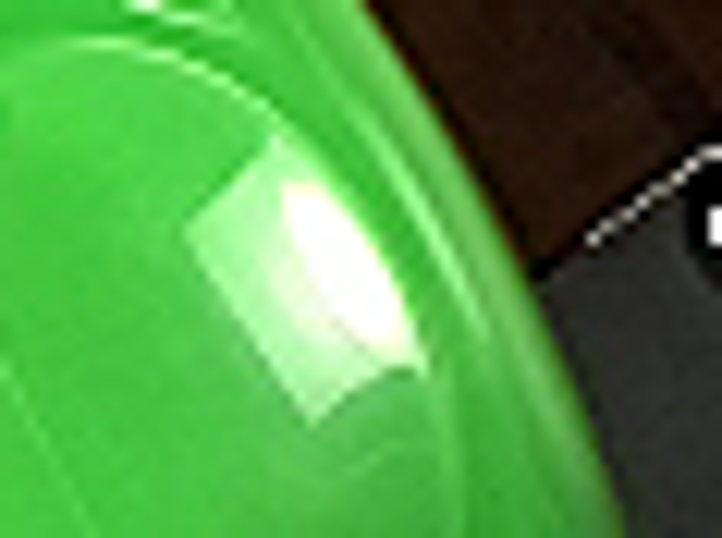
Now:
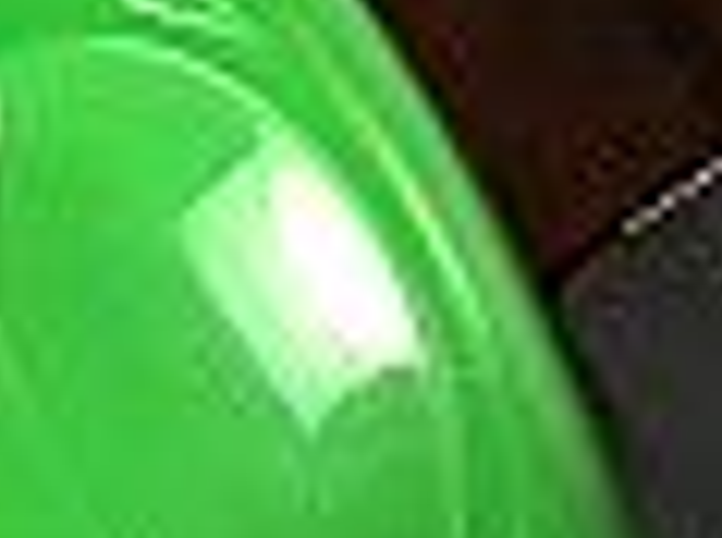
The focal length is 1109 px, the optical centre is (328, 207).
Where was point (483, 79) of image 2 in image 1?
[448, 96]
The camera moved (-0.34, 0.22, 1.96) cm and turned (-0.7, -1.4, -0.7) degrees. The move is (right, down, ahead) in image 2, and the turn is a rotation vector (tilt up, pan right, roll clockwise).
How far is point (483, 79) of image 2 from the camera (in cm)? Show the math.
Same point in image 1: (448, 96)
Lens distortion: small
With the camera's turn undone = (448, 96) rotated by (0.7, 1.4, 0.7) degrees = (477, 84)
Shift in x = 477 − 483 = -6 px, too small to triangulate
Estimated depth ≈ 99.2 cm
